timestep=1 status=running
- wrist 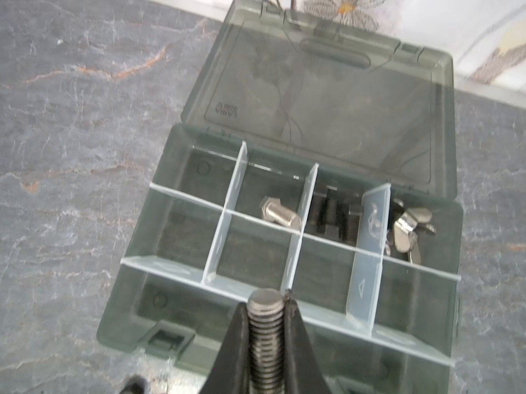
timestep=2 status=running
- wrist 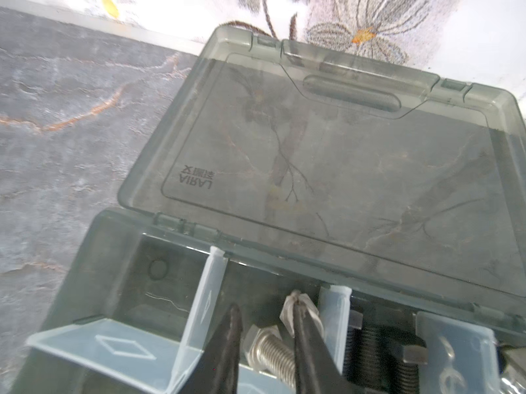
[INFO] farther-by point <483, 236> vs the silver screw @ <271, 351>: 1.8 in
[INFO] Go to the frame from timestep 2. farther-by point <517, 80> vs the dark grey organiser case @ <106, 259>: 2.5 in
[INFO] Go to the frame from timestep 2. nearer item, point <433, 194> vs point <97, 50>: Point <433, 194>
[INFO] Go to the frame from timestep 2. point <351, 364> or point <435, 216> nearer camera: Point <351, 364>
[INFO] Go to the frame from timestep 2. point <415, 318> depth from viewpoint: 6.2 in
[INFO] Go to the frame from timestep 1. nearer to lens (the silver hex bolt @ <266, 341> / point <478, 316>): The silver hex bolt @ <266, 341>
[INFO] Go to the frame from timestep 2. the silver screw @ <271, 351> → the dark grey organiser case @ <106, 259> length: 4.6 in
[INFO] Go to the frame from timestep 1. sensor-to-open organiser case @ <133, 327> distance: 8.6 in
